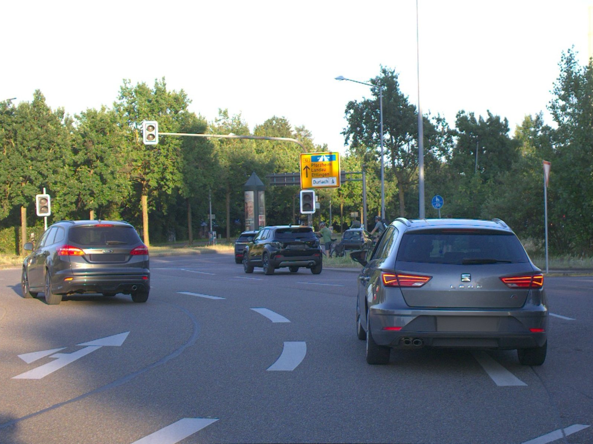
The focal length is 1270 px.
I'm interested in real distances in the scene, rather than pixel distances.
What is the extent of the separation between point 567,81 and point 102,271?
29950 millimetres

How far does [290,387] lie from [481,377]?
5.99 ft

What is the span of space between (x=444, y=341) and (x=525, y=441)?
2774 mm

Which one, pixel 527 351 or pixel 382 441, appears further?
pixel 527 351

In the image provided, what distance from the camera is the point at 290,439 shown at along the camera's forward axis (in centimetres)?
831

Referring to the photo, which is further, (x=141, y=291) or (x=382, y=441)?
(x=141, y=291)

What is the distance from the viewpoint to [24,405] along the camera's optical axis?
9.84 metres

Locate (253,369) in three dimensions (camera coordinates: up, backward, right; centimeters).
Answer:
(-140, -1215, -41)

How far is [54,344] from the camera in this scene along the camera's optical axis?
1451cm

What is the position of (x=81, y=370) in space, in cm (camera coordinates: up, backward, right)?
(-139, -1195, -202)

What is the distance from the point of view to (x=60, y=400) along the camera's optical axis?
10.0 meters

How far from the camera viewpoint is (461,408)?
9.62 m

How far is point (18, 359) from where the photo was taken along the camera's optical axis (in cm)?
1300

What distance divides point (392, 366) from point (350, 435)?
3307 millimetres

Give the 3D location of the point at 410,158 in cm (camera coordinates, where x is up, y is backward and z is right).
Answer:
(390, -7822, 705)

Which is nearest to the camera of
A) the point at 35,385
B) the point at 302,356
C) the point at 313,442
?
the point at 313,442

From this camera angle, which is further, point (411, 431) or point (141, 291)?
point (141, 291)

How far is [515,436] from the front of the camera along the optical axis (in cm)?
836

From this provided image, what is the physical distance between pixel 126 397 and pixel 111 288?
1127 cm

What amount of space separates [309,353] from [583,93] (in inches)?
1418

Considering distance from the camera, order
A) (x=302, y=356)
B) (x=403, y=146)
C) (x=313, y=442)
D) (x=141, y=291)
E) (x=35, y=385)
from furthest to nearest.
(x=403, y=146)
(x=141, y=291)
(x=302, y=356)
(x=35, y=385)
(x=313, y=442)

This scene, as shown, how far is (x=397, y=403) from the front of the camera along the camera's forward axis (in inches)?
388

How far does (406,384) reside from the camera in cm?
1095
